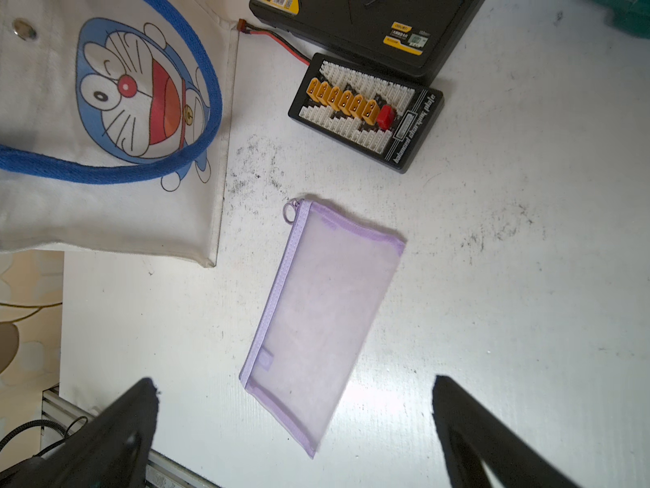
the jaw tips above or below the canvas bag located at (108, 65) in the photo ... below
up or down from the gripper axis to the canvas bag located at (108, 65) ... up
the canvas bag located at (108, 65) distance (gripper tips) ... 272 mm
